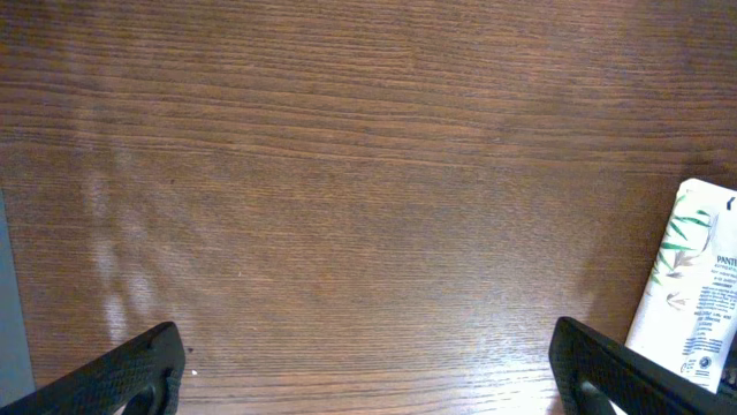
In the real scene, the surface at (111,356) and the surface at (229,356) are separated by 18 centimetres, point to point.
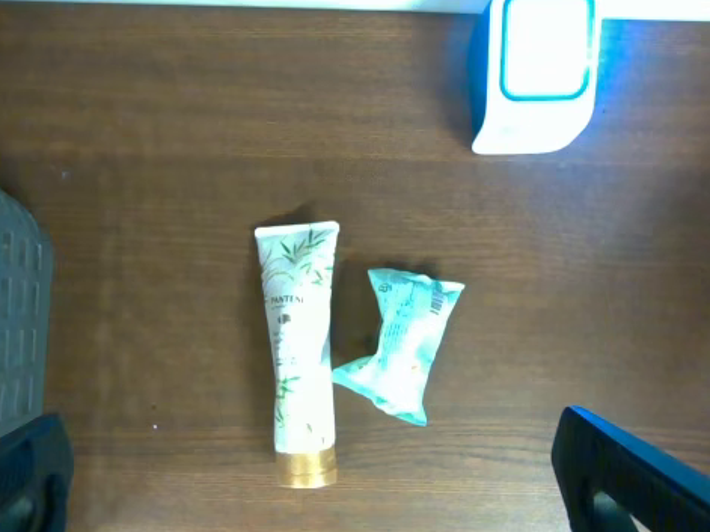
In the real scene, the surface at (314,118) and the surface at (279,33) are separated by 9 centimetres, point to point.
